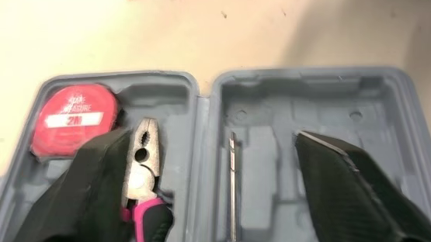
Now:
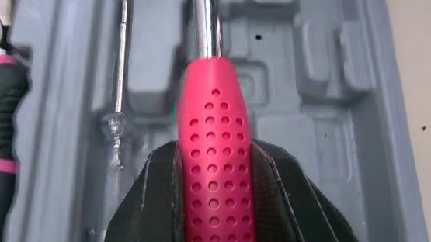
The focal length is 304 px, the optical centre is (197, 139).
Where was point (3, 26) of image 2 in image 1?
[155, 177]
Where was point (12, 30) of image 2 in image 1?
[161, 180]
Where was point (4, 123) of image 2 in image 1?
out of view
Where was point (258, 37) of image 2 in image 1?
hidden
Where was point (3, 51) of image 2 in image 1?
[155, 195]
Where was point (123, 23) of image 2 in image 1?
[234, 175]
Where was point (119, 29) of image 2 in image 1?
[232, 179]
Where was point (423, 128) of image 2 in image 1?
out of view
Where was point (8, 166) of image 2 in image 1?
out of view
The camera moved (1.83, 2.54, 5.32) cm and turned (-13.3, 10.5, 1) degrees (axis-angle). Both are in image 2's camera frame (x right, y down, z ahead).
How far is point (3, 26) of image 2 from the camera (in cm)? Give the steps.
Match in image 1: (155, 177)
Lens distortion: too large to triangulate
Estimated depth ≈ 11.2 cm
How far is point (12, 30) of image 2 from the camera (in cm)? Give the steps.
Match in image 1: (161, 180)
Lens distortion: small
Without the rotation = (161, 180) rotated by (13.3, -10.5, -1) degrees = (103, 110)
Shift in x = 103 - 12 = 91 px
Pixels from centre = 103 - 197 = -94 px
Depth = (focal length * move right - pixels from centre * move ahead) / shift = (304 * 1.83 - (-94) * 5.32) / 91 = (556.32 - (-500.08)) / 91 = 1056.4 / 91 = 11.6 cm
